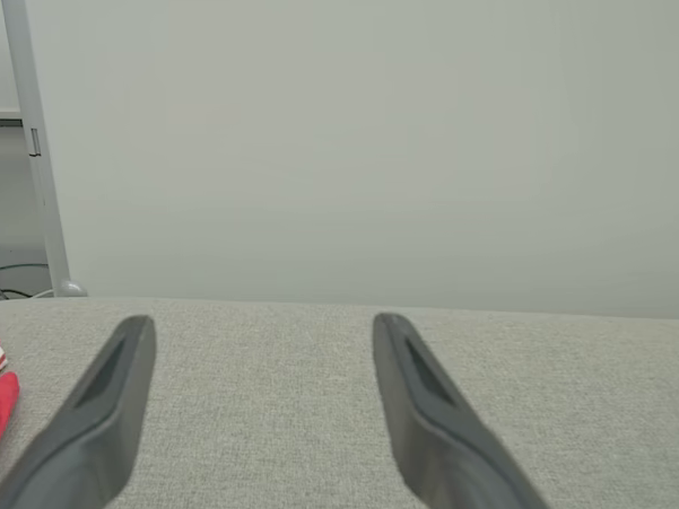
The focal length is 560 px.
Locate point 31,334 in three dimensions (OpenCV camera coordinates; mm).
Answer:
(-238, 61, 393)

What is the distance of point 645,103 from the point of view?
64.2cm

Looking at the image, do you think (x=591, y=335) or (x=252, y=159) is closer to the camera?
(x=591, y=335)

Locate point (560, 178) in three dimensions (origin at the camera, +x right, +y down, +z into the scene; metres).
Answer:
(0.242, -0.083, 0.672)

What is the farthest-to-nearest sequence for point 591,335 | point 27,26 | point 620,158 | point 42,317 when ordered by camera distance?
1. point 620,158
2. point 27,26
3. point 591,335
4. point 42,317

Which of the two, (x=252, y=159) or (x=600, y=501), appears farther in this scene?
(x=252, y=159)

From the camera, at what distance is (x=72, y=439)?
0.225 feet

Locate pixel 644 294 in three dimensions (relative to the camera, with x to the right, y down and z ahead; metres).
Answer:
(0.362, 0.050, 0.730)

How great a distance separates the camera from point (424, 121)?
0.642 metres

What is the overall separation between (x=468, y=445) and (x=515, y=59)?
0.611 metres

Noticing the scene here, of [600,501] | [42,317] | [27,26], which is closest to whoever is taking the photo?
[600,501]

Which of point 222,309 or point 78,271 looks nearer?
point 222,309

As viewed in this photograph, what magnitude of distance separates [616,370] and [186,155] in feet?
1.592

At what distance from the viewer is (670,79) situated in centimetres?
63.2

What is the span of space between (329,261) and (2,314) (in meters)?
0.394

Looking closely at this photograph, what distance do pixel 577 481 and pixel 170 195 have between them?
1.751ft

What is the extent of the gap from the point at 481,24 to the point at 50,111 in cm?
48.8

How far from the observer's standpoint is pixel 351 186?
0.670 meters

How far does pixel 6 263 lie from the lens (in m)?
1.331

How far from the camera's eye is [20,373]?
34.1 cm

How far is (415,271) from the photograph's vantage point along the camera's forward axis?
715mm

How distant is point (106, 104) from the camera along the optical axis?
625 mm

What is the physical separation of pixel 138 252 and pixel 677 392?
22.93 inches
